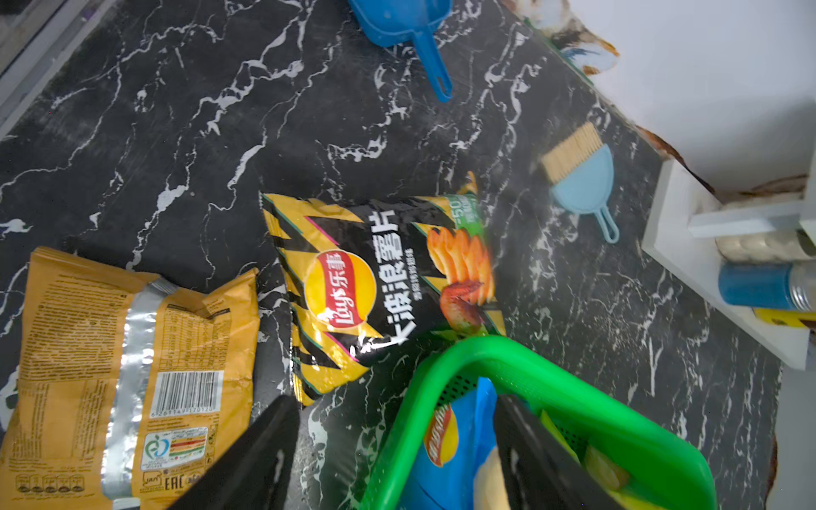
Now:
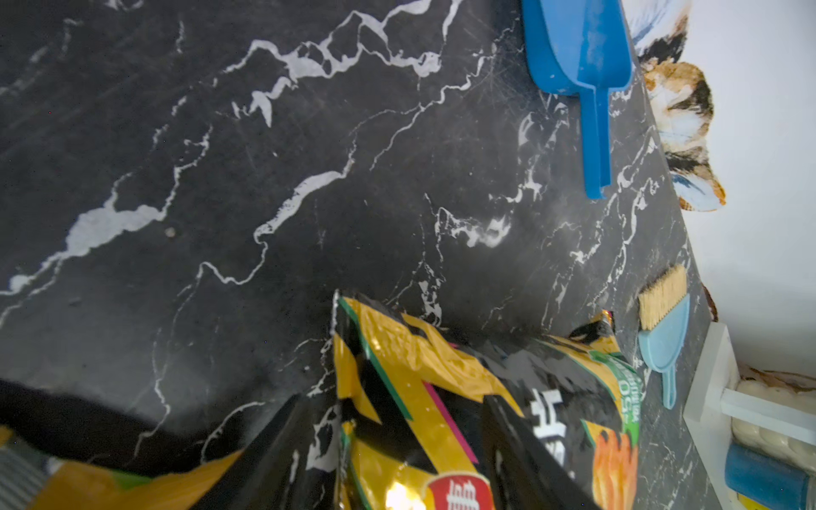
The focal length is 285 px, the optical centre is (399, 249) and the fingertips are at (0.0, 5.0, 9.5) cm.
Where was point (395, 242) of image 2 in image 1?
[304, 171]
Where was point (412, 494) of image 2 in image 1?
[309, 263]
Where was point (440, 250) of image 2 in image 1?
[336, 168]
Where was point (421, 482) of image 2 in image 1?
[312, 257]
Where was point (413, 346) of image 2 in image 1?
[299, 204]
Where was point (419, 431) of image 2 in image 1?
[307, 236]
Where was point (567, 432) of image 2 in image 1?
[399, 228]
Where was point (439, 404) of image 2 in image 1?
[313, 223]
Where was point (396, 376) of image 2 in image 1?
[292, 217]
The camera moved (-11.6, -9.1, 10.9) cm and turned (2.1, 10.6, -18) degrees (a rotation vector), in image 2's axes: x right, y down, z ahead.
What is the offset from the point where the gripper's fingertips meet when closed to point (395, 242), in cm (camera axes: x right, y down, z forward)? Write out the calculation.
In image 1: (304, 171)
Lens distortion: small
Corrected for the turn = (304, 171) rotated by (-2.1, -10.6, 18) degrees = (273, 141)
Disparity in x = 273 - 395 = -122 px
Pixels from centre = 273 - 399 = -126 px
Depth = (focal length * move right - pixels from centre * move ahead) / disparity = (285 * (-11.6) - (-126) * 10.9) / (-122) = (-3306 - (-1373.4)) / (-122) = -1932.6 / (-122) = 15.8 cm
Right of the camera = (x - centre x) * depth / focal length = (395 - 399) * 15.8 / 285 = -0.2 cm
Down from the camera = (y - centre y) * depth / focal length = (242 - 249) * 15.8 / 285 = -0.4 cm
Offset = (right, down, depth) - fingertips = (-0.2, -0.4, 15.8) - (0.0, 5.0, 9.5) = (-0.2, -5.4, 6.3) cm
Would the fingertips close on that exact spot? no
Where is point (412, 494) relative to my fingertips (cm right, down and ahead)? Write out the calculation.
In image 1: (309, 263)
Lens distortion: small
Corrected for the turn = (309, 263) rotated by (-2.1, -10.6, 18) degrees = (246, 235)
Disparity in y = 235 - 494 = -259 px
Pixels from centre = 235 - 249 = -14 px
Depth = (focal length * move down - pixels from centre * move ahead) / disparity = (285 * (-9.1) - (-14) * 10.9) / (-259) = (-2593.5 - (-152.6)) / (-259) = -2440.9 / (-259) = 9.4 cm
Right of the camera ≈ 0.5 cm
Down from the camera ≈ 7.6 cm
Offset = (right, down, depth) - fingertips = (0.5, 7.6, 9.4) - (0.0, 5.0, 9.5) = (0.5, 2.6, -0.1) cm
Would the fingertips close on that exact spot? no
